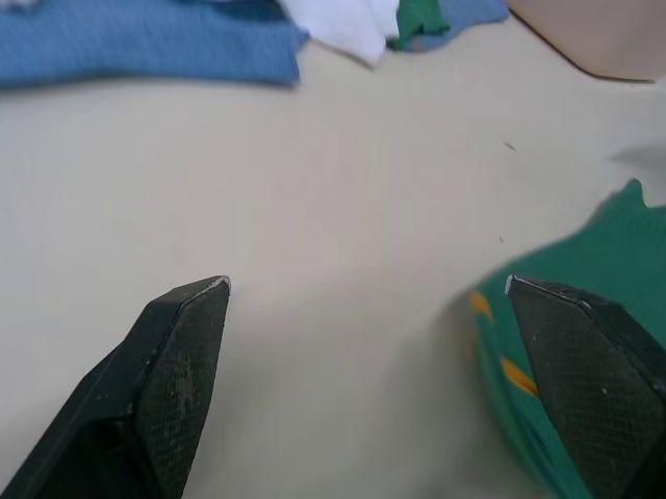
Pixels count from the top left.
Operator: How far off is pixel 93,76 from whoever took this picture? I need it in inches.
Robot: 6.5 inches
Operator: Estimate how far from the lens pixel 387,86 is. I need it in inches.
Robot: 9.6 inches
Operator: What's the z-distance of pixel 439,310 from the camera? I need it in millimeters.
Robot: 148 millimeters
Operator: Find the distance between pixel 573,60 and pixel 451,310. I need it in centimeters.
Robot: 34.5 centimeters
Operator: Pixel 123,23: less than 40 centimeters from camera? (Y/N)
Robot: Y
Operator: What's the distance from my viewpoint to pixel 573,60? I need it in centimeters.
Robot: 37.2 centimeters
